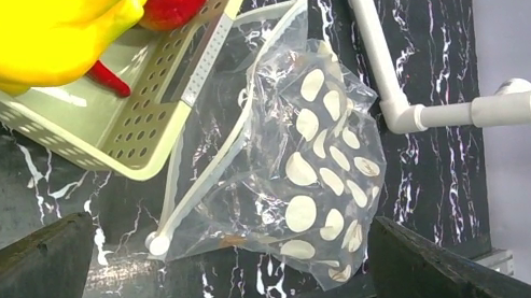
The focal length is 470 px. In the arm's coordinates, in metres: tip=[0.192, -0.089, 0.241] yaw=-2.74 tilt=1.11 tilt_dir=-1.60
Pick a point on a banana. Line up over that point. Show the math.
Banana: at (26, 31)
Where the gripper would land: (18, 207)
Offset right in the image ≈ -0.033 m
Offset up in the image ≈ 0.086 m
Image right, in the arm's axes = (cos(yaw), sin(yaw)) = (cos(-2.74), sin(-2.74)) = (-0.920, -0.391)
Image up, in the arm's axes = (-sin(yaw), cos(yaw)) = (0.391, -0.920)
Move = offset right * image right + offset up * image up = -0.033 * (-0.920, -0.391) + 0.086 * (0.391, -0.920) = (0.064, -0.066) m
Goal = tip + move = (0.192, -0.089) + (0.064, -0.066) = (0.256, -0.155) m
Length of the move = sqrt(0.064^2 + (-0.066)^2) = 0.092 m
Lined up before moving (within 0.02 m)? 0.092 >= 0.02, so no
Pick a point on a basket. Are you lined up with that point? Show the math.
Basket: at (108, 132)
Where the gripper would land: (18, 207)
Offset right in the image ≈ 0.063 m
Offset up in the image ≈ 0.058 m
Image right, in the arm's axes = (cos(yaw), sin(yaw)) = (cos(-2.74), sin(-2.74)) = (-0.920, -0.391)
Image up, in the arm's axes = (-sin(yaw), cos(yaw)) = (0.391, -0.920)
Move = offset right * image right + offset up * image up = 0.063 * (-0.920, -0.391) + 0.058 * (0.391, -0.920) = (-0.035, -0.078) m
Goal = tip + move = (0.192, -0.089) + (-0.035, -0.078) = (0.157, -0.167) m
Length of the move = sqrt((-0.035)^2 + (-0.078)^2) = 0.085 m
Lined up (within 0.02 m)? 0.085 >= 0.02, so no
